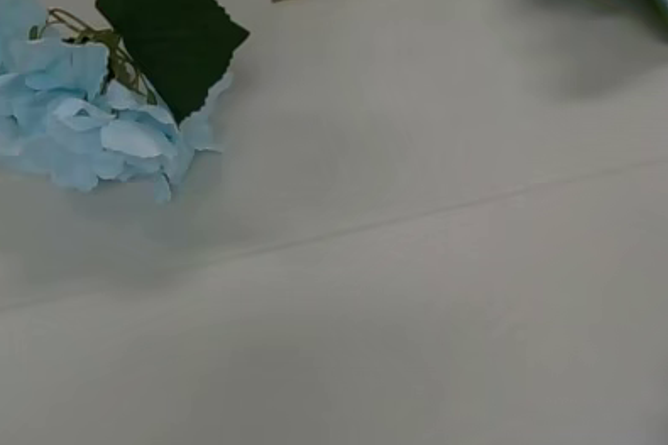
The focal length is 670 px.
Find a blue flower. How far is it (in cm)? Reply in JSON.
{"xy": [49, 105], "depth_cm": 31.6}
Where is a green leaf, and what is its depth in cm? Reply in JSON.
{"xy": [169, 26], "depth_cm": 29.9}
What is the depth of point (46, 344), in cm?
34.5
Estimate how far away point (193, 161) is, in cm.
39.1
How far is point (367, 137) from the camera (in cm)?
39.1
